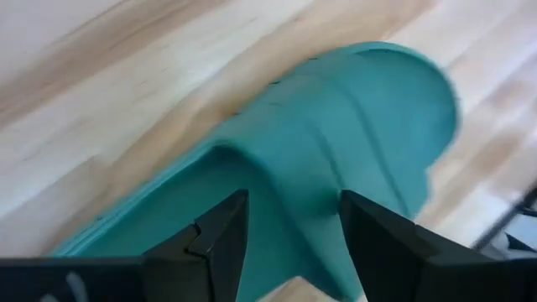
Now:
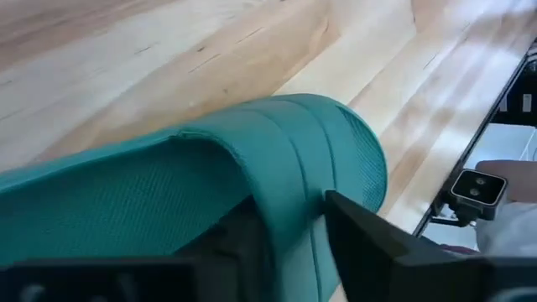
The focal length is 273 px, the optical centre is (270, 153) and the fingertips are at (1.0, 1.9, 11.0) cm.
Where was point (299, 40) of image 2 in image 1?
[393, 6]
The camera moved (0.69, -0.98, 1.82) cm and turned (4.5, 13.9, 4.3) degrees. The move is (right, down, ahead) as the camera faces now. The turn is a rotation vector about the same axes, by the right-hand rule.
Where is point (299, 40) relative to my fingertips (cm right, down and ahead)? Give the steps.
Match in image 1: (393, 6)
Lens distortion: small
Without the rotation = (393, 6) rotated by (-4.5, -13.9, -4.3) degrees = (308, 36)
Parallax in x = 308 - 299 = 9 px, too small to triangulate
Depth ≈ 16.7 cm
Right of the camera = (x - centre x) * depth / focal length = (299 - 270) * 16.7 / 273 = 1.8 cm
Down from the camera = (y - centre y) * depth / focal length = (40 - 153) * 16.7 / 273 = -6.9 cm
Offset = (right, down, depth) - fingertips = (1.8, -6.9, 16.7) - (1.0, 1.9, 11.0) = (0.8, -8.8, 5.7) cm
Between the fingers? no
